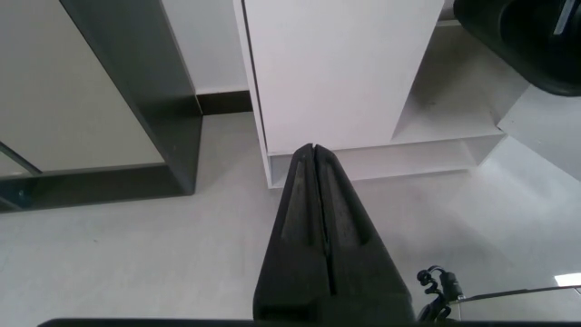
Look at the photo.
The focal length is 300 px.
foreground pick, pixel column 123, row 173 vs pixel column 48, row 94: pixel column 48, row 94
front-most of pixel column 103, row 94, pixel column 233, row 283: pixel column 103, row 94
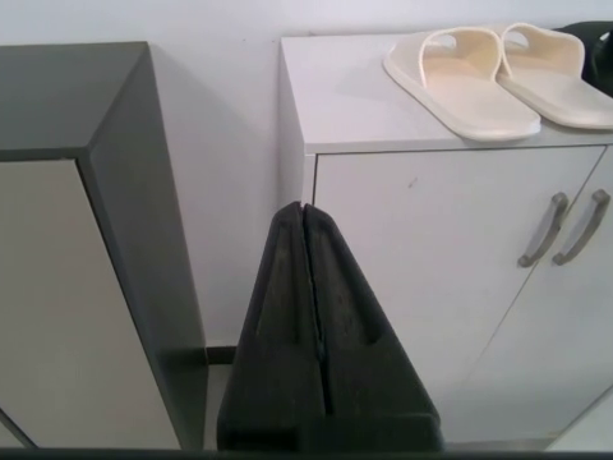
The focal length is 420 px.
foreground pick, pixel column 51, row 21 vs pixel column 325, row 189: pixel column 325, row 189
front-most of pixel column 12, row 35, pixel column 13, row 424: pixel column 12, row 35
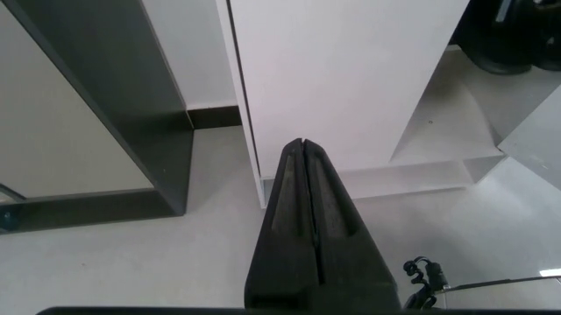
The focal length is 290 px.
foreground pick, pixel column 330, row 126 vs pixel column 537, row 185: pixel column 330, row 126
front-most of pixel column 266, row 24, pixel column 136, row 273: pixel column 266, row 24
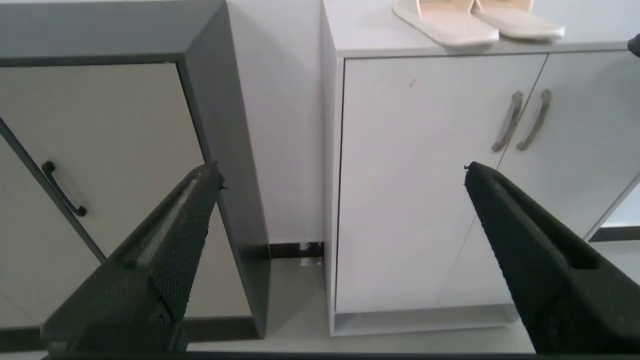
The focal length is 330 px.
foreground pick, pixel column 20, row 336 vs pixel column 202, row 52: pixel column 202, row 52
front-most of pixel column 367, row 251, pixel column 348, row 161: pixel column 348, row 161
